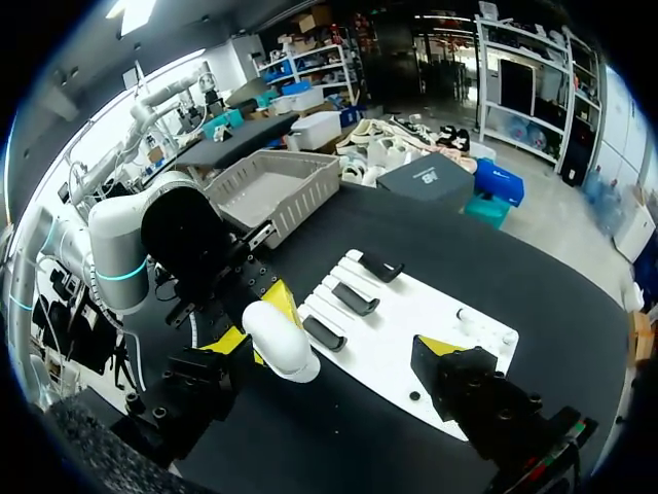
Question: Compare the depth of the spot at pixel [364, 124] and the case seen at [276, 343]; which is closer to the camera?
Answer: The case seen at [276, 343].

